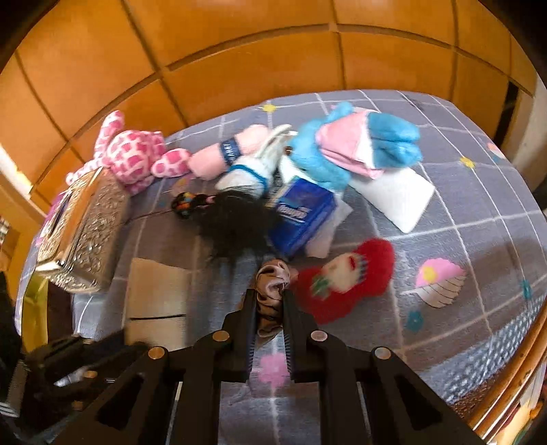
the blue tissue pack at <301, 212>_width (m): 0.05
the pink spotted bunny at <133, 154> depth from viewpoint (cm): 25
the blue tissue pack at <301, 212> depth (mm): 182
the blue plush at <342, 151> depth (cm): 16
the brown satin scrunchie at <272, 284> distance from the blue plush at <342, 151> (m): 0.13
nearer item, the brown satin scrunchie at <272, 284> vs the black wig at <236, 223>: brown satin scrunchie
